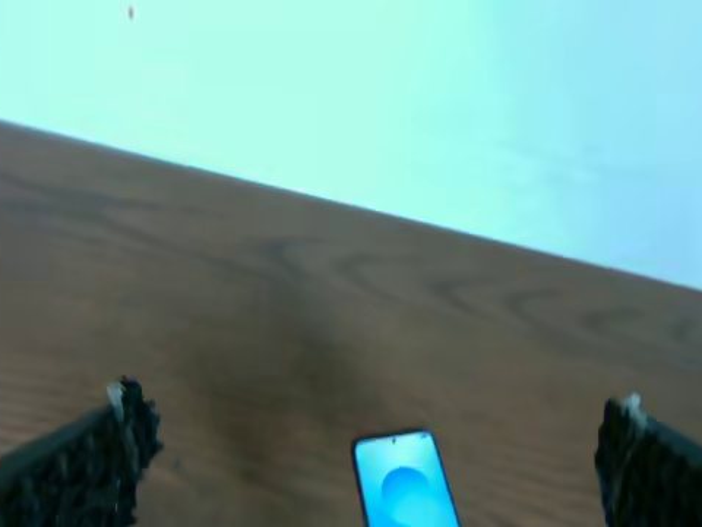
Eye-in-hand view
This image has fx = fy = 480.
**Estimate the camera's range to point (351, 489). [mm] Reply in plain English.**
From where the picture was taken, point (351, 489) is about 381 millimeters away.

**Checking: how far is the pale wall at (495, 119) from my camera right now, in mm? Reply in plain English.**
The estimated depth of the pale wall at (495, 119) from the camera is 498 millimeters.

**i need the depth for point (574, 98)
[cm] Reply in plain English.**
Point (574, 98) is at a depth of 47.3 centimeters.

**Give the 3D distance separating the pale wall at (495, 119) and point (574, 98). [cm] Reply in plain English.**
The direct distance between the pale wall at (495, 119) and point (574, 98) works out to 8.1 centimeters.

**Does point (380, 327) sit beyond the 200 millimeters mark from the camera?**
yes

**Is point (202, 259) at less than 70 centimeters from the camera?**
yes

